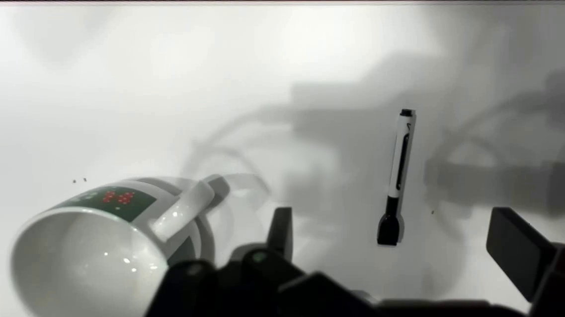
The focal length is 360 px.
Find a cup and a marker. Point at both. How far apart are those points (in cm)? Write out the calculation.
Cup: at (98, 247), depth ≈ 32.2 cm
Marker: at (389, 221), depth ≈ 32.6 cm
Difference in the image plane ≈ 25.9 cm
Depth difference = 32.6 - 32.2 = 0.4 cm
Distance = sqrt(difference in the image plane^2 + depth difference^2) = sqrt(25.9^2 + 0.4^2) = 25.9 cm
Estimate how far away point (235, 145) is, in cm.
31.7
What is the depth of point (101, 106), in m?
0.311
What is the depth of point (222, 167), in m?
0.323
